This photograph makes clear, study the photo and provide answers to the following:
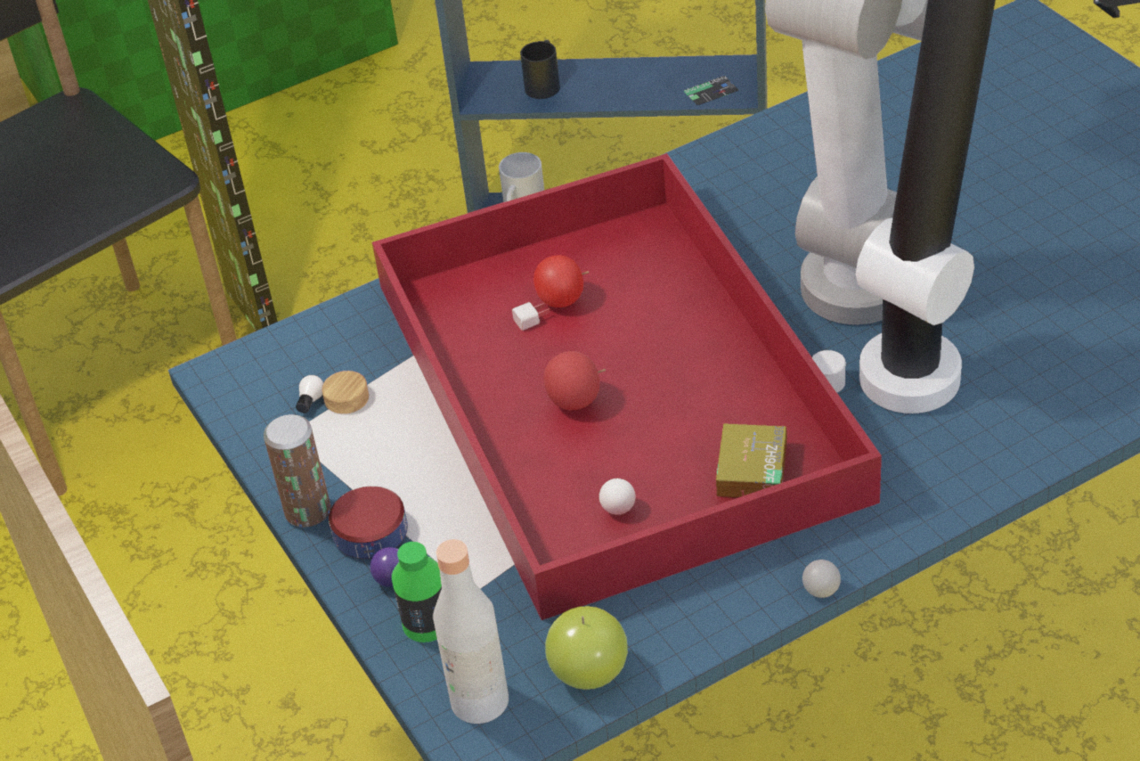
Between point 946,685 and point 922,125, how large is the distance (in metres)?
1.188

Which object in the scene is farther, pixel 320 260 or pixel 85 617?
pixel 320 260

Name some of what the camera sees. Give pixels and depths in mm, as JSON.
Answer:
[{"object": "can", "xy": [297, 470], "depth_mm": 2178}, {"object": "bottle", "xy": [417, 591], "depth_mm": 2055}]

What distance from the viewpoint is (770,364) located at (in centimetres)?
236.9

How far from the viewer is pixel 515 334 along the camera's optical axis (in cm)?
244.6

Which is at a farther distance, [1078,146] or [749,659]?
[1078,146]

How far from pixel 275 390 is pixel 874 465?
0.738 m

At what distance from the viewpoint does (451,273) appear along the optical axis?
100.04 inches

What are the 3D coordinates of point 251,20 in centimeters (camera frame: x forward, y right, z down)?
(413.8, -66.2, -74.9)

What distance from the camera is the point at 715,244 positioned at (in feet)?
8.056

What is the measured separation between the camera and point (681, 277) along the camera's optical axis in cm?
249.7

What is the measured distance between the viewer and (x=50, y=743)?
10.052ft

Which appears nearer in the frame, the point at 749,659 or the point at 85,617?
the point at 85,617

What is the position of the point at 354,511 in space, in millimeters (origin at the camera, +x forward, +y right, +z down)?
(2208, -239, 145)

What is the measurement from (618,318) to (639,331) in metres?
0.037

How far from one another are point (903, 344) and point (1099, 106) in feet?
2.094

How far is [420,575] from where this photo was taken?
6.733 feet

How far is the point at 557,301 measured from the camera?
8.009 ft
